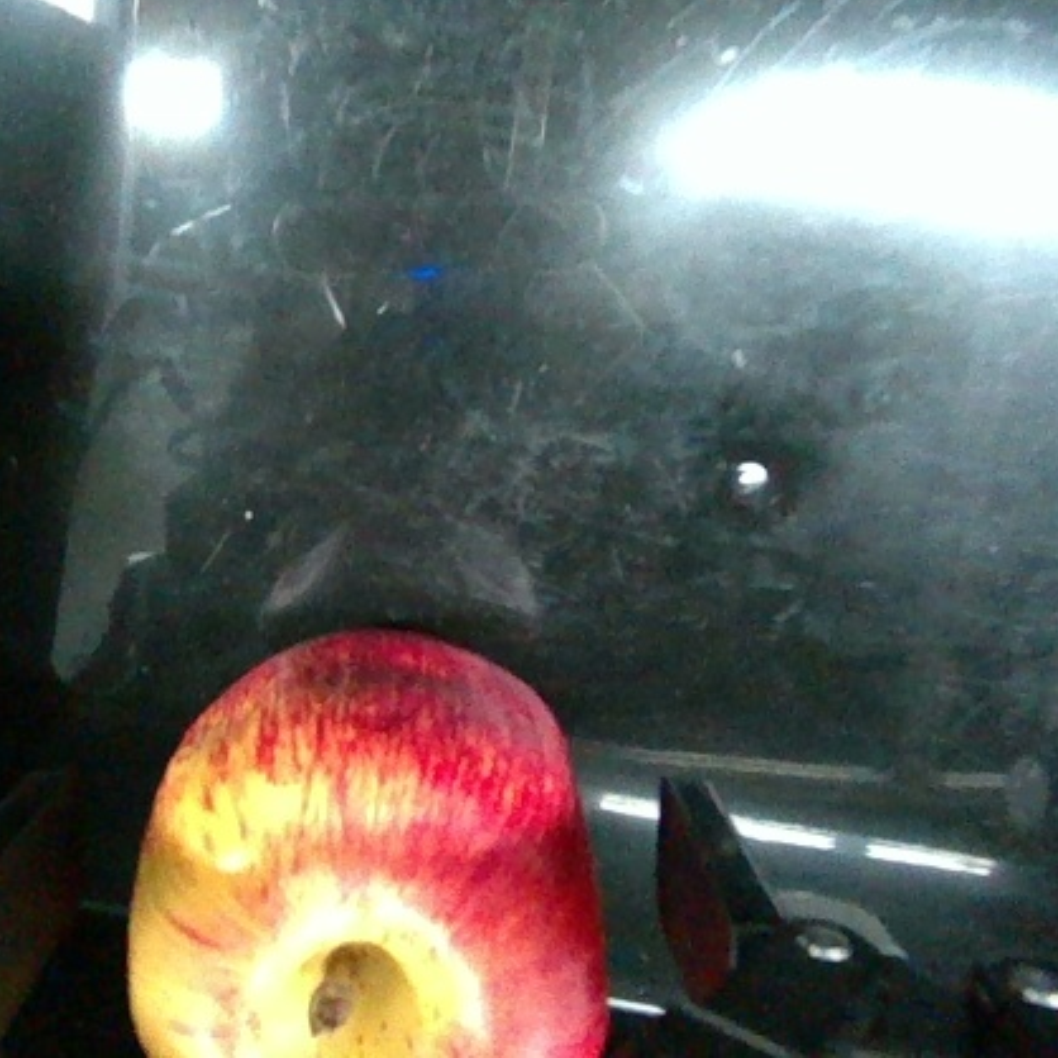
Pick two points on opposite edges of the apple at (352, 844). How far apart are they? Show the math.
Actual size ≈ 5.9 cm
Edge pixels: (145, 844), (588, 844)
Size in the image = 588 - 145 = 443 px
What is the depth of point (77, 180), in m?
0.166
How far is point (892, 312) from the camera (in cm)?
16.4
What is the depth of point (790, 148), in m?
0.159
